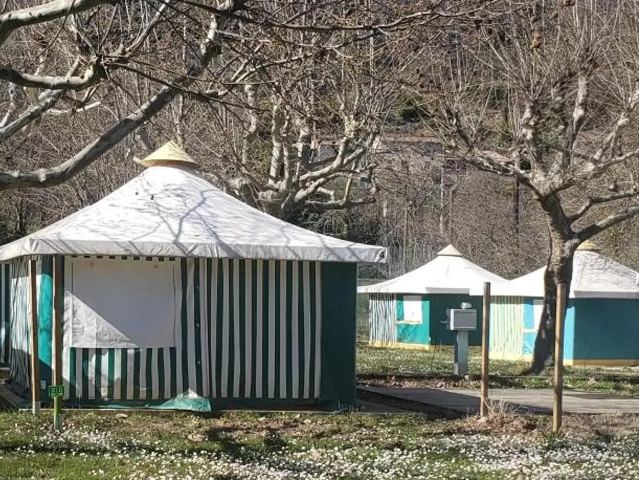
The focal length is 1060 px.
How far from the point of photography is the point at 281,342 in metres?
14.1

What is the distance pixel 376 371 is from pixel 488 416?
8.72 meters

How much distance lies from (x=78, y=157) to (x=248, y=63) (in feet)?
5.78

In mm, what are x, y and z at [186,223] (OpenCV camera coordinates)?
(-1719, -214, 13680)

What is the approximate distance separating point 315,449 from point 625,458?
113 inches

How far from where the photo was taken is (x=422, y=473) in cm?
931

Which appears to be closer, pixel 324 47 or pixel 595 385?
pixel 324 47

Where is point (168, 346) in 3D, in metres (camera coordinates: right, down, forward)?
(-1.94, 1.36, 13.56)

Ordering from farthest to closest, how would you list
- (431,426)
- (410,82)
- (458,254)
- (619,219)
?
(458,254)
(619,219)
(410,82)
(431,426)

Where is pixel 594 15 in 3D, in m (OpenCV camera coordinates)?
(4.80, -3.99, 20.08)

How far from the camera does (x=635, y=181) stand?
2301 cm

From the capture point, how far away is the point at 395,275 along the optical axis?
39.5 metres

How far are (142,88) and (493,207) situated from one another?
833 inches

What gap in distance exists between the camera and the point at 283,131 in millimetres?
19933

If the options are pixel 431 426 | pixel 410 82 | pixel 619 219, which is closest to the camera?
pixel 431 426

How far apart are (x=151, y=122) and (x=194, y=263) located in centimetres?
880

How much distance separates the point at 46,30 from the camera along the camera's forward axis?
426 inches

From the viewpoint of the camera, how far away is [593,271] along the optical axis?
1069 inches

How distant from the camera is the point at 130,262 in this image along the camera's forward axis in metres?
13.4

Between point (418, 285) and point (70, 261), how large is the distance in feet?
58.3

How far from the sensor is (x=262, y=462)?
955cm

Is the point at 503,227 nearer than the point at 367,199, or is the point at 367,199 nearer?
the point at 367,199
